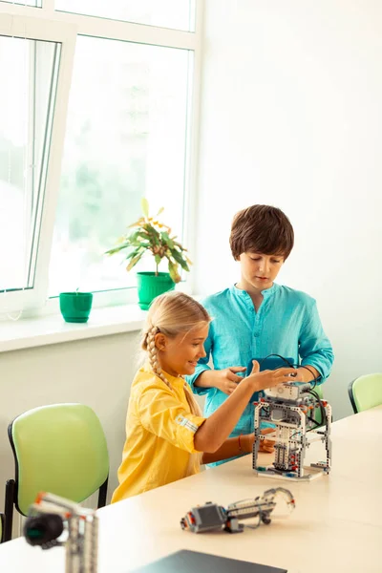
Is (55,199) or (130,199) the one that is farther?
(130,199)

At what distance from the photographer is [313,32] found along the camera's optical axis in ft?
12.9

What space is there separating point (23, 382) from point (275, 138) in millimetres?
1804

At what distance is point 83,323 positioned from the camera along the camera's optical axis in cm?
351

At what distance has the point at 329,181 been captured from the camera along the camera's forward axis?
12.8 ft

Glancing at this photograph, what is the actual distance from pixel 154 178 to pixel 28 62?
1169 mm

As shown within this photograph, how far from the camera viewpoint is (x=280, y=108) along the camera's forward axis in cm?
406

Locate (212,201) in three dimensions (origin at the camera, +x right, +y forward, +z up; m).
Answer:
(0.12, 4.39, 0.46)

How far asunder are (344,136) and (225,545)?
8.30 feet

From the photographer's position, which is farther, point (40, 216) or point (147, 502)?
point (40, 216)

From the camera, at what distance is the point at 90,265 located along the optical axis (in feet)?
12.9

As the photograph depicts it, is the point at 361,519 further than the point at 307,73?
No

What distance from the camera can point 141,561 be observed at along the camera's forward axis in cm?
167

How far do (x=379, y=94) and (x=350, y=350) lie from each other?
1212 mm

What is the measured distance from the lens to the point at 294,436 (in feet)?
7.39

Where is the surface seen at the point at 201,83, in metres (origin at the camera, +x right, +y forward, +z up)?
(0.06, 4.36, 1.09)

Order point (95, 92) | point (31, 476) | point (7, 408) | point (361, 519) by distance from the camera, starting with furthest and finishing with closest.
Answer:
point (95, 92), point (7, 408), point (31, 476), point (361, 519)

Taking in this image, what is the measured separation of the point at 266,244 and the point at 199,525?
102 cm

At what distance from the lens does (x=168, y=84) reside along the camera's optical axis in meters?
4.26

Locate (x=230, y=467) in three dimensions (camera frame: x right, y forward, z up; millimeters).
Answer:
(115, 2363, -527)

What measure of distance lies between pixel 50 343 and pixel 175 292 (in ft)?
3.26

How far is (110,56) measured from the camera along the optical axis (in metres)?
3.87

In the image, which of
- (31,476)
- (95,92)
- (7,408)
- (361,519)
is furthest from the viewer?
(95,92)
